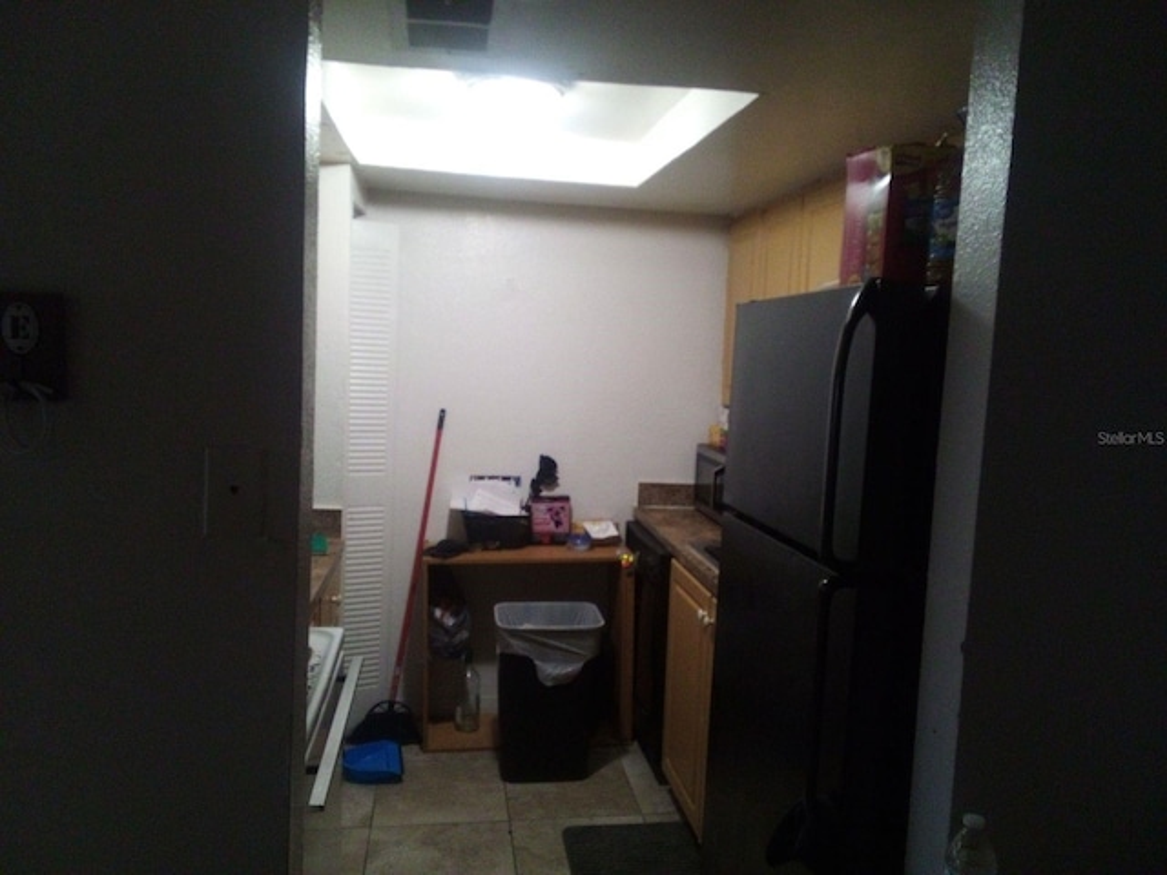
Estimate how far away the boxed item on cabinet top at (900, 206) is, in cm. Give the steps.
Edge pixels: (904, 143), (903, 282)
True span ~ 25.0 cm
Apparent span = sqrt((904 - 903)**2 + (282 - 143)**2) = 139 px
Focal length ~ 710 px
Distance from the camera = focal length * true span / apparent span = 710 * 25.0 / 139 = 127.7 cm
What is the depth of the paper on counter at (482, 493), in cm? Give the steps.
Edge pixels: (450, 500), (524, 500)
True span ~ 31.3 cm
Apparent span = 524 - 450 = 74 px
Distance from the camera = focal length * true span / apparent span = 710 * 31.3 / 74 = 300.3 cm
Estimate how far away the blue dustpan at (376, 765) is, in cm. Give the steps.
Edge pixels: (342, 762), (403, 762)
True span ~ 22.9 cm
Apparent span = 403 - 342 = 61 px
Distance from the camera = focal length * true span / apparent span = 710 * 22.9 / 61 = 266.5 cm
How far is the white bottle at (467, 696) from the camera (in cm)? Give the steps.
Edge pixels: (471, 649), (464, 732)
True span ~ 34.7 cm
Apparent span = sqrt((471 - 464)**2 + (732 - 649)**2) = 83 px
Distance from the camera = focal length * true span / apparent span = 710 * 34.7 / 83 = 296.8 cm
